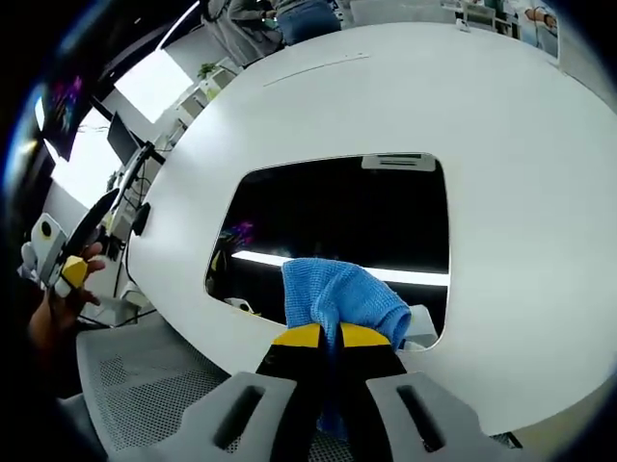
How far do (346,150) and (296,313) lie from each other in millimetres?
164

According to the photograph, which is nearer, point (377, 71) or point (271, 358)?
point (271, 358)

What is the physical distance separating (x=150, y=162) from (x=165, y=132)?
172.1cm

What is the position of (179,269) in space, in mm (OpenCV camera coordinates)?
(-201, 52, 241)

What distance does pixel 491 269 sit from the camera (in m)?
0.104

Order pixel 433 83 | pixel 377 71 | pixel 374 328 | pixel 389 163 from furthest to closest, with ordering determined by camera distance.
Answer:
pixel 377 71 → pixel 433 83 → pixel 389 163 → pixel 374 328

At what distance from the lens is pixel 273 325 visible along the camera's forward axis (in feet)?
0.498

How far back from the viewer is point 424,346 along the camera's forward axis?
10.5 cm

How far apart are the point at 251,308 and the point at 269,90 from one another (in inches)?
18.55

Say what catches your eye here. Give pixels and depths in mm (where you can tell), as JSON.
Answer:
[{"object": "dark rectangular mirror", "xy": [337, 221]}, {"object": "round white table", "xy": [501, 173]}, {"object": "blue cleaning cloth", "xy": [337, 296], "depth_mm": 112}, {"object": "mesh chair seat", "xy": [135, 395]}]

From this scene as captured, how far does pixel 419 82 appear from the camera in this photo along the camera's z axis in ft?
0.693

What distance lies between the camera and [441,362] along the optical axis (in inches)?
3.84

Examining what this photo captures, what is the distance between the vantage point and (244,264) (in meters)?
0.188

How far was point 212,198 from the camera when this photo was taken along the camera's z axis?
0.269 m

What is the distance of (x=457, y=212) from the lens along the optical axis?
130 millimetres

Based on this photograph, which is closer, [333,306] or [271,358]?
[271,358]

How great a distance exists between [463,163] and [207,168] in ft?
1.277

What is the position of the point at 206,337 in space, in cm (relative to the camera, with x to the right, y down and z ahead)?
(-12.2, 11.2, 17.6)
